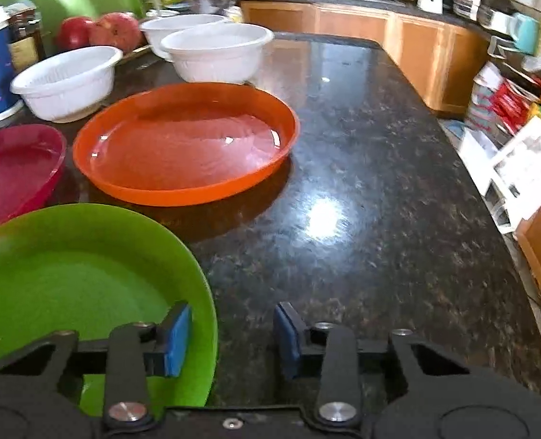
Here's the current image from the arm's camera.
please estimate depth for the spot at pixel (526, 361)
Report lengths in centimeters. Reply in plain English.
Relative to the camera, the spot at pixel (526, 361) sits at a depth of 15.4 centimeters.

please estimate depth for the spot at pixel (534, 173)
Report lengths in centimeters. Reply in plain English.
Relative to the camera, the spot at pixel (534, 173) sits at a depth of 116.6 centimeters.

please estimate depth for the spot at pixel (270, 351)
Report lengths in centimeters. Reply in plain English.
Relative to the camera, the spot at pixel (270, 351) sits at a depth of 16.6 centimeters.

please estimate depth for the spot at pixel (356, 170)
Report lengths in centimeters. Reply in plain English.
Relative to the camera, the spot at pixel (356, 170) sits at a depth of 27.8 centimeters.

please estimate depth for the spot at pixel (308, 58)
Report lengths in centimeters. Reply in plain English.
Relative to the camera, the spot at pixel (308, 58) sits at a depth of 48.6 centimeters.

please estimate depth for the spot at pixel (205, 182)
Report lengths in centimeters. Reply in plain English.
Relative to the camera, the spot at pixel (205, 182) sits at a depth of 25.8 centimeters.

